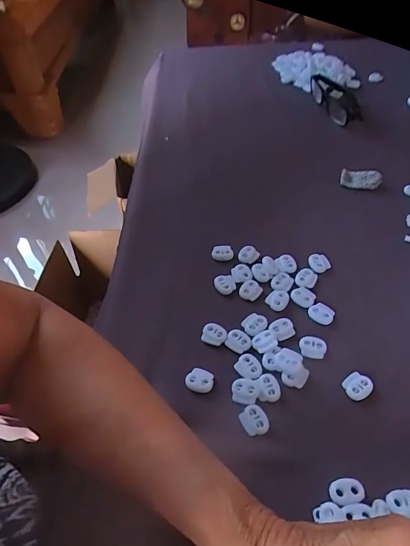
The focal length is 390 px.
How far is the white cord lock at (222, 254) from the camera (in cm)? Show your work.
Edges: (211, 253), (234, 253)
Actual span ≈ 2.4 cm
Apparent span = 234 - 211 = 23 px
Depth = focal length × actual span / apparent span = 390 × 2.4 / 23 = 40.7 cm
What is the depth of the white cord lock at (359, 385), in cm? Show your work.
Edges: (348, 375), (367, 397)
Actual span ≈ 2.3 cm
Apparent span = √((367 - 348)² + (397 - 375)²) = 29 px
Depth = focal length × actual span / apparent span = 390 × 2.3 / 29 = 30.9 cm
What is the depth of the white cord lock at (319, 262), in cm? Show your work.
Edges: (308, 263), (330, 263)
Actual span ≈ 2.2 cm
Apparent span = 330 - 308 = 22 px
Depth = focal length × actual span / apparent span = 390 × 2.2 / 22 = 39.0 cm
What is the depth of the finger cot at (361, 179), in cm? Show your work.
Edges: (340, 178), (382, 181)
Actual span ≈ 5.2 cm
Apparent span = √((382 - 340)² + (181 - 178)²) = 42 px
Depth = focal length × actual span / apparent span = 390 × 5.2 / 42 = 48.3 cm
